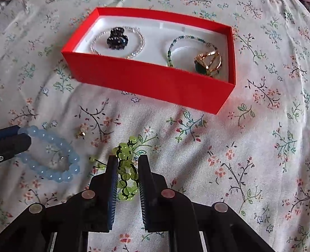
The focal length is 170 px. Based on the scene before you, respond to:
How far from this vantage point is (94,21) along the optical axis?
195mm

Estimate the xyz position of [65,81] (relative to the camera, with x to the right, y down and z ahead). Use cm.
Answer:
(-12.0, -5.9, 20.4)

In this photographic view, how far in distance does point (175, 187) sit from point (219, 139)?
2.62 inches

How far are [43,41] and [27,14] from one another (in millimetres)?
263

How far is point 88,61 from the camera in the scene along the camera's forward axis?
0.164 m

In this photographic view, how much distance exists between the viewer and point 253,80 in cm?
20.5

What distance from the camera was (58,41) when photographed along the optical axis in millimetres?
233

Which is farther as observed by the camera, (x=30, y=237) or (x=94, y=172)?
(x=94, y=172)

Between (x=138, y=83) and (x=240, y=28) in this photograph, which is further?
(x=240, y=28)

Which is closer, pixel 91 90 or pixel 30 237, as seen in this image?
pixel 30 237

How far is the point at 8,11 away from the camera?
1.196 feet

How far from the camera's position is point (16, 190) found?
14.9cm

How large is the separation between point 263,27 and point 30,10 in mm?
604

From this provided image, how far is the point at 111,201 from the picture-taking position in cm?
7.7

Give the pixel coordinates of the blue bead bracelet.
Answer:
(54, 156)

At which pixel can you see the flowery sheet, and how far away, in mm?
(261,152), 167 mm

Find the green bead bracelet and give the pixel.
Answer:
(125, 174)

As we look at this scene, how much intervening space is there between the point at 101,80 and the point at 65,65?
71 millimetres

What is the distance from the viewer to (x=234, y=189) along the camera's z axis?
0.514 feet

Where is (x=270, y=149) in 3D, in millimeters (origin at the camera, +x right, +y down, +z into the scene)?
(135, 28, 168)
